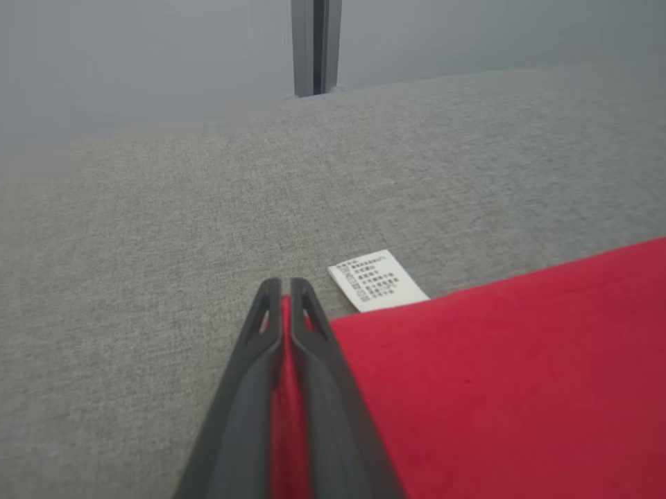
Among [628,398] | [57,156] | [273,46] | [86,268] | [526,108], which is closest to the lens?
[628,398]

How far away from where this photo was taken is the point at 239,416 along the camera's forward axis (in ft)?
0.197

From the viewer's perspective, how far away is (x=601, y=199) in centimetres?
16.7

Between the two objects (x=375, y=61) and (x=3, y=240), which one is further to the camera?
(x=375, y=61)

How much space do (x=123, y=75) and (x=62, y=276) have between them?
0.428 meters

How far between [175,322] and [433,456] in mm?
90

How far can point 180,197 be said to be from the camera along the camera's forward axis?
0.540ft

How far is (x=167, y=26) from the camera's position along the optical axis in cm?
41.5

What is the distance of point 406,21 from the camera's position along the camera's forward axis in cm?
51.2

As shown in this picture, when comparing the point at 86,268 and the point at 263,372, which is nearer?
the point at 263,372

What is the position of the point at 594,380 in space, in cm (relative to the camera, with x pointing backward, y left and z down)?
(-10.3, -7.5, 3.8)

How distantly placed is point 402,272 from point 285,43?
0.462 meters

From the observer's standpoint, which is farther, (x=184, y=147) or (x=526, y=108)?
(x=526, y=108)

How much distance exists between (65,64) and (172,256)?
45.5 cm

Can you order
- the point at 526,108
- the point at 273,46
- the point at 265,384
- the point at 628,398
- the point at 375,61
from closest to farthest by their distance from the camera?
the point at 265,384, the point at 628,398, the point at 526,108, the point at 273,46, the point at 375,61

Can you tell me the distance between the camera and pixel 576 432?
0.093 m

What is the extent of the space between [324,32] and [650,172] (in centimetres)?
44.4

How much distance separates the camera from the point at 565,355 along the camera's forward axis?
109 mm

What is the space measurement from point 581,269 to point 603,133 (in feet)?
0.415

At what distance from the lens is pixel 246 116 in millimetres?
237

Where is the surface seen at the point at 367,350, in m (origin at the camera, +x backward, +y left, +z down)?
(-0.106, -0.011, 0.031)

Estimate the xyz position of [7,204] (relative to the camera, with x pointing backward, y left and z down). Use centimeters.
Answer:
(-16.4, 17.7, -2.5)

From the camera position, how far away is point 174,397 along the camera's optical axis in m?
0.097
